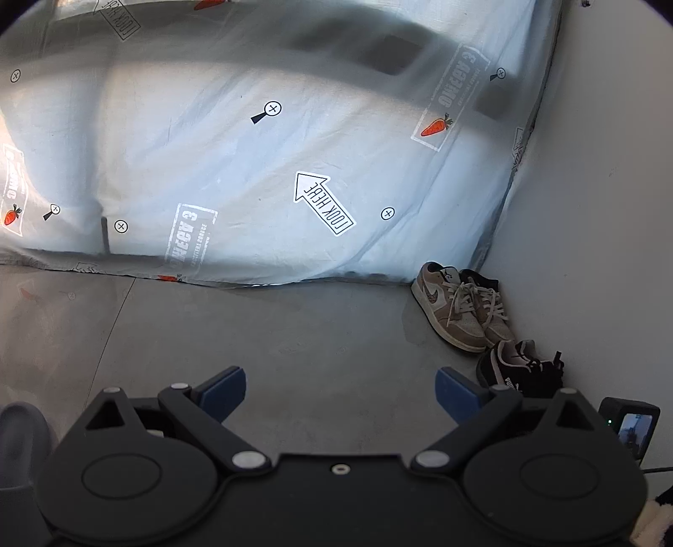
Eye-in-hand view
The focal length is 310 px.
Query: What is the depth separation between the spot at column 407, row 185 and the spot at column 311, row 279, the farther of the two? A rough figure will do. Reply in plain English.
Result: Seen from the camera, the spot at column 311, row 279 lies further off than the spot at column 407, row 185 by about 10 centimeters.
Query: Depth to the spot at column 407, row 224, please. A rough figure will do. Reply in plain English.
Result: Looking through the camera, the spot at column 407, row 224 is about 67 centimeters away.
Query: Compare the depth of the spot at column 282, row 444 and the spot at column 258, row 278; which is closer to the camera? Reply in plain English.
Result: Between the spot at column 258, row 278 and the spot at column 282, row 444, the nearer to the camera turns out to be the spot at column 282, row 444.
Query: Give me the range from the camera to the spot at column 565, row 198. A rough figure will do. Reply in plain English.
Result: Relative to the camera, the spot at column 565, row 198 sits at a depth of 52 centimeters.
